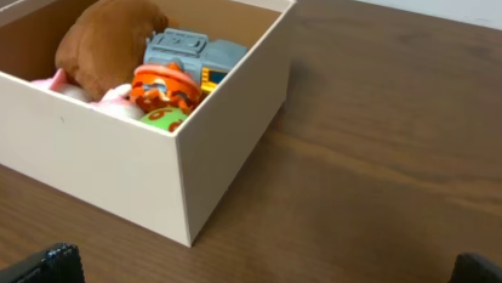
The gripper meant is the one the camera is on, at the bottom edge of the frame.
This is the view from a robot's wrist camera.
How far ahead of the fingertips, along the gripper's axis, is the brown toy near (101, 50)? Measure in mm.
About 229 mm.

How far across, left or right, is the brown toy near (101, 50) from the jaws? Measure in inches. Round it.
I'd say 5 in left.

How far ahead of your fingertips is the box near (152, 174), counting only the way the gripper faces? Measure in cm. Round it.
12 cm more.

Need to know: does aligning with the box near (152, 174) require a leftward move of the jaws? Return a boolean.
true

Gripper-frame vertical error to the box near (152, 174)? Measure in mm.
Move the gripper 42 mm down.

